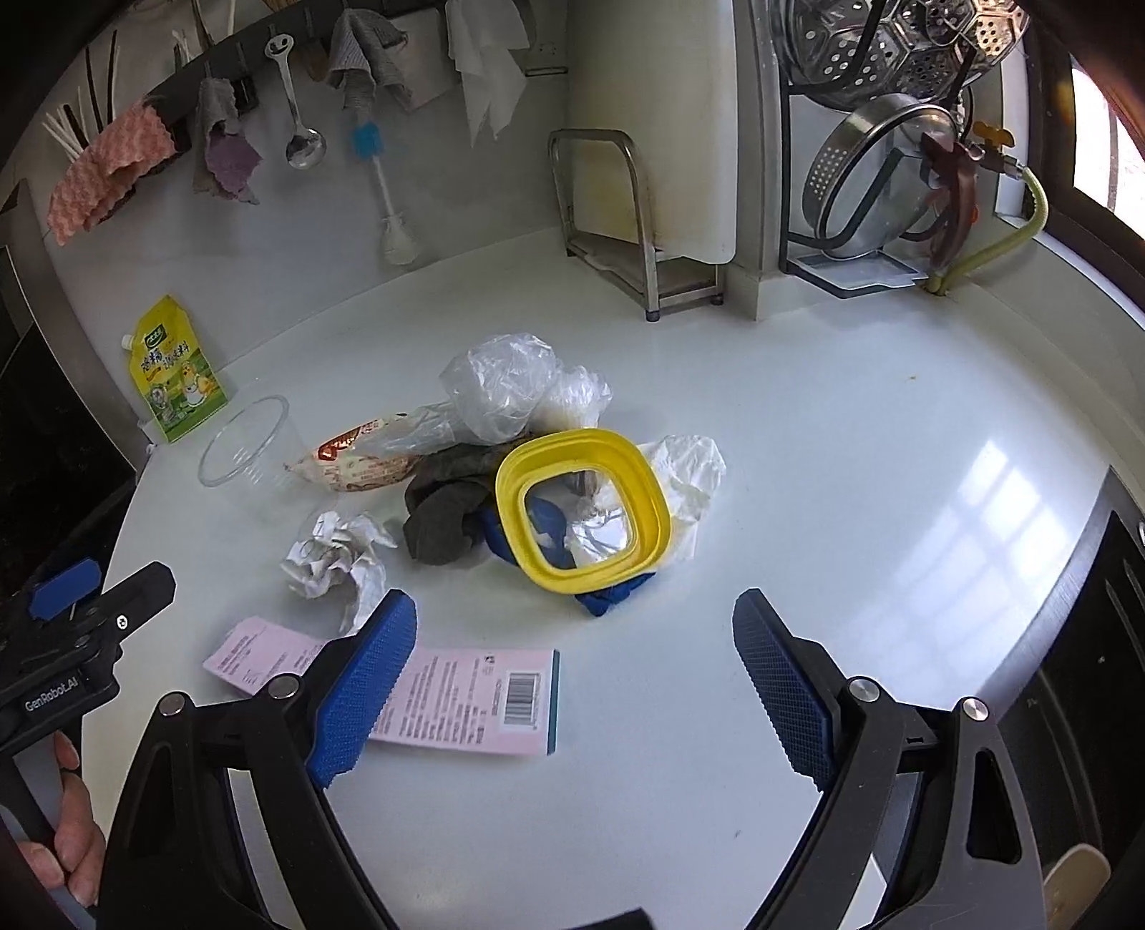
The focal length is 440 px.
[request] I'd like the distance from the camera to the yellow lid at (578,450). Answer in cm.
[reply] 20.3
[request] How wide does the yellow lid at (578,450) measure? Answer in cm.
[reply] 7.1
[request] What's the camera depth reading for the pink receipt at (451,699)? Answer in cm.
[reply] 17.8
